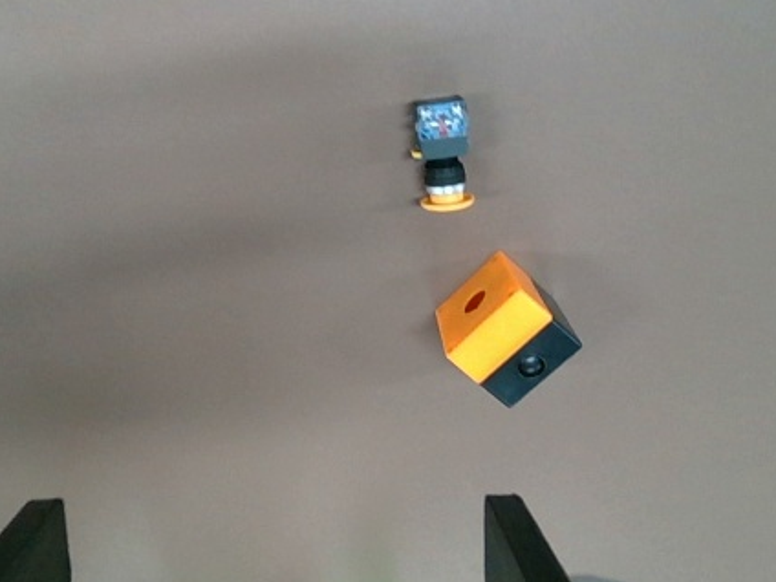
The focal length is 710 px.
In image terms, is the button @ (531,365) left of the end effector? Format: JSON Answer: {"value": false}
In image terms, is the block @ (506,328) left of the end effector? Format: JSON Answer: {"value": false}
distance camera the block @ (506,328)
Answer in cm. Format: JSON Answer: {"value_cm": 48.6}
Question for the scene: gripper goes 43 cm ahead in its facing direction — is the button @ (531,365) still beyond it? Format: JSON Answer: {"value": false}
